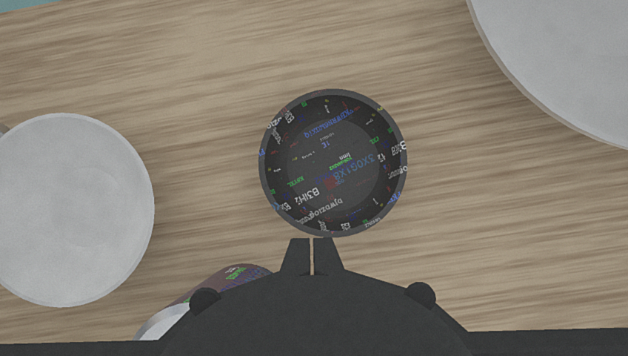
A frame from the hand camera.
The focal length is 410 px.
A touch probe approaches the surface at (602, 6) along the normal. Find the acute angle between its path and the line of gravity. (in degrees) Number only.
0

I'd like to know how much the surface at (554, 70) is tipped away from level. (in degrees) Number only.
29

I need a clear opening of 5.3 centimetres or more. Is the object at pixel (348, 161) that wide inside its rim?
Yes

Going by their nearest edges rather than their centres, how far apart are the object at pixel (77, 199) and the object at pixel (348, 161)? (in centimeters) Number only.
7.3

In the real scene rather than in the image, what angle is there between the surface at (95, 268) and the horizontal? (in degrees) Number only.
39

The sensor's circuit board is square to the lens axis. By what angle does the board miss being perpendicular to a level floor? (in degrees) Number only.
86

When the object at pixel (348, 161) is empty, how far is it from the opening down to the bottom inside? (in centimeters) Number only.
2.6

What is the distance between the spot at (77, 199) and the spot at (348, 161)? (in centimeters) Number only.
20.7

